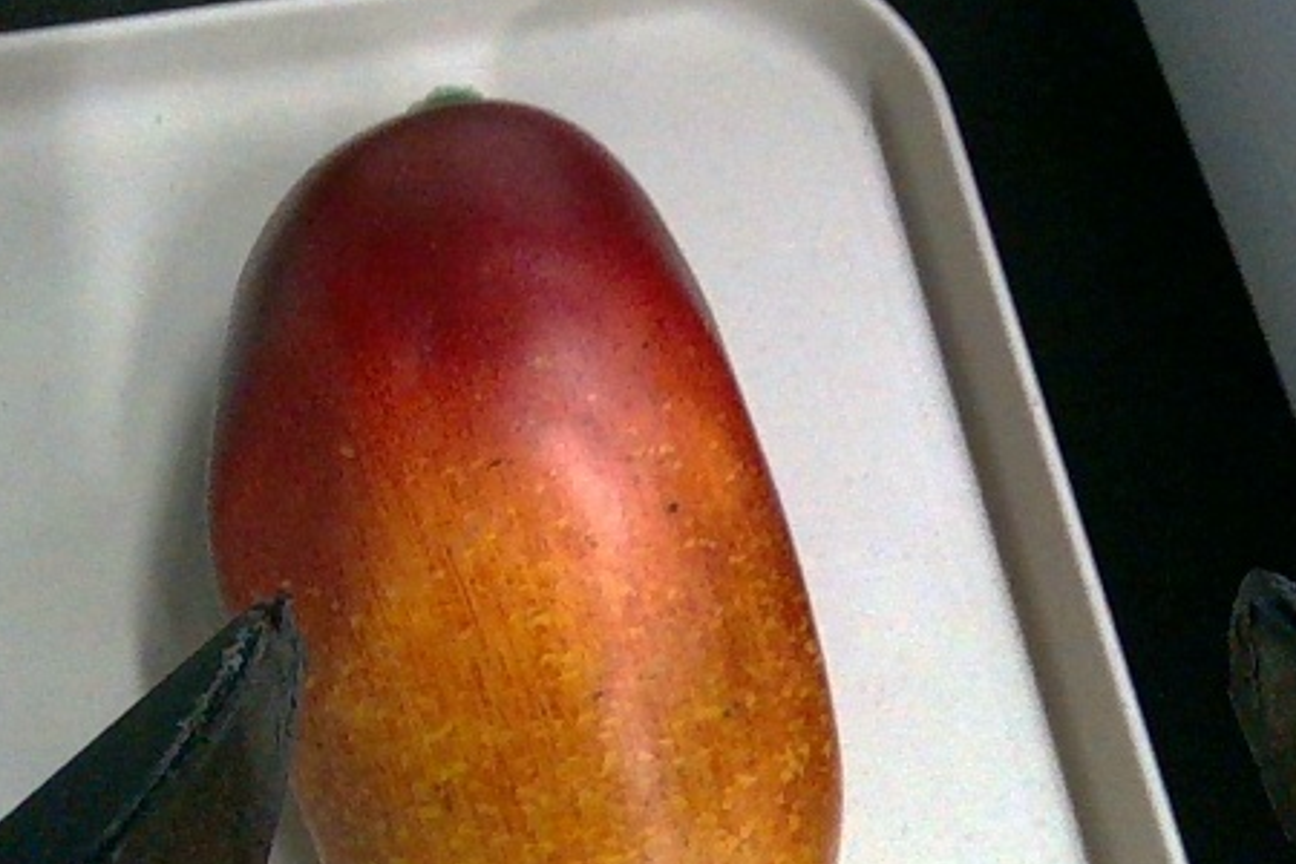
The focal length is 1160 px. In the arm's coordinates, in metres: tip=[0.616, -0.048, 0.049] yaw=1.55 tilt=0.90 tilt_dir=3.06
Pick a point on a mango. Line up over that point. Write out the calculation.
Mango: pixel (531, 591)
Where the gripper would land: (746, 631)
Offset right in the picture ~ -0.020 m
Offset up in the picture ~ 0.004 m
Picture right, in the arm's axes = (cos(yaw), sin(yaw)) = (cos(1.55), sin(1.55)) = (0.021, 1.000)
Picture up, in the arm's axes = (-sin(yaw), cos(yaw)) = (-1.000, 0.021)
Move = offset right * picture right + offset up * picture up = -0.020 * (0.021, 1.000) + 0.004 * (-1.000, 0.021) = (-0.004, -0.020) m
New position = tip + move = (0.616, -0.048) + (-0.004, -0.020) = (0.612, -0.068) m
Length of the move = sqrt((-0.004)**2 + (-0.020)**2) = 0.02040 m
Lined up before the move (within 0.02 m)? 0.02040 >= 0.02, so no
